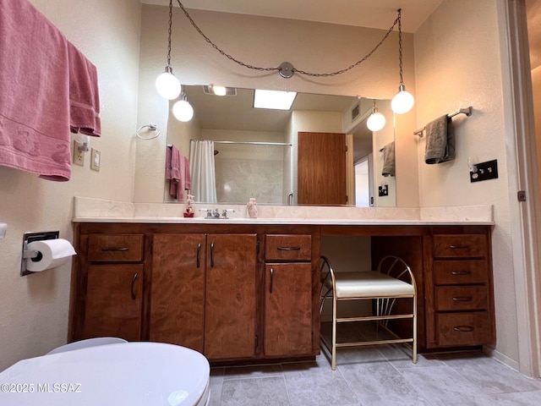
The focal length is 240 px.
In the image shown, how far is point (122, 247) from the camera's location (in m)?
1.21

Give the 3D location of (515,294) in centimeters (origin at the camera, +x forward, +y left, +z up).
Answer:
(133, -137, -51)

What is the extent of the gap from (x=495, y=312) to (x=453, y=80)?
5.23 feet

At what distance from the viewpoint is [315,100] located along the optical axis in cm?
201

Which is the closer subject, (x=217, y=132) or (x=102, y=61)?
(x=102, y=61)

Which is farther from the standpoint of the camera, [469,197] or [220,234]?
[469,197]

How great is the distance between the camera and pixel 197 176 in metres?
1.87

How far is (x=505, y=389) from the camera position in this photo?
1.16 m

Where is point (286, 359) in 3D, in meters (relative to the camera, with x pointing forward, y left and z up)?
(1.39, -0.09, -0.92)

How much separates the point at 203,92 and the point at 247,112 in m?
0.37

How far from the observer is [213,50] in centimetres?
193

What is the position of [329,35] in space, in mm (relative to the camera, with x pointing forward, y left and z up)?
(2053, -508, 1450)

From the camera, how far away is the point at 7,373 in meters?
0.60

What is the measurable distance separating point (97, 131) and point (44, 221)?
1.46 ft

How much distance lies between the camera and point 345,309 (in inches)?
77.4

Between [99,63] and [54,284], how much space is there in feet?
3.87

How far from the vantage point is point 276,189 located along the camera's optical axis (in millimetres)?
1932

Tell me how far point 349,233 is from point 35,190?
150cm

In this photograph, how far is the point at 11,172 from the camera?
34.2 inches

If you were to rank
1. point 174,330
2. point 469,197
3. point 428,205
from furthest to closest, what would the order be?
point 428,205
point 469,197
point 174,330

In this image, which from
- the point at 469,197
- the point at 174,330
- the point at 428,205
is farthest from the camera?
the point at 428,205

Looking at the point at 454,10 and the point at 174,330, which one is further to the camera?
the point at 454,10

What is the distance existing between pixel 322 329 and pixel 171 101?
2.12 m
